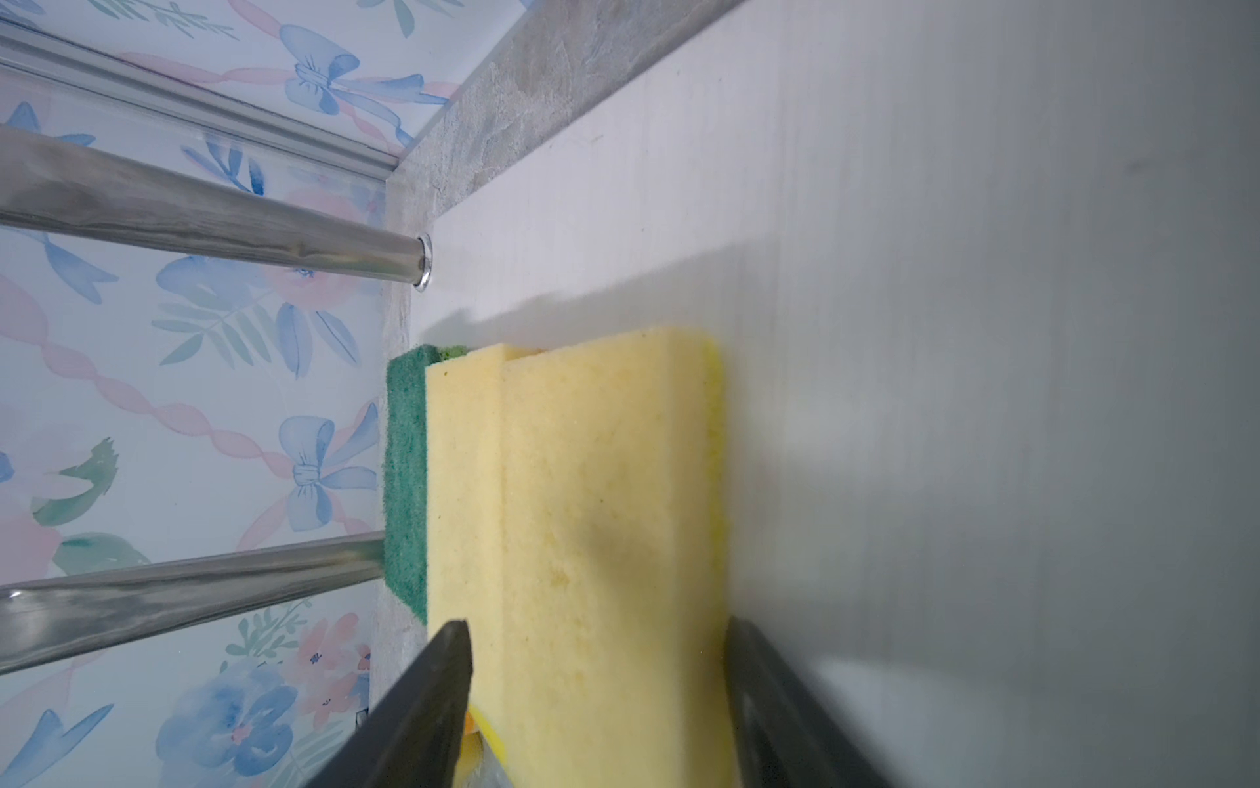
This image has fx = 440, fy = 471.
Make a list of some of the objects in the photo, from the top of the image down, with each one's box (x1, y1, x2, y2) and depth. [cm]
1. metal pipe: [0, 127, 432, 289], 17.2 cm
2. green scouring pad: [383, 345, 467, 626], 21.7 cm
3. metal pipe: [0, 533, 383, 675], 20.1 cm

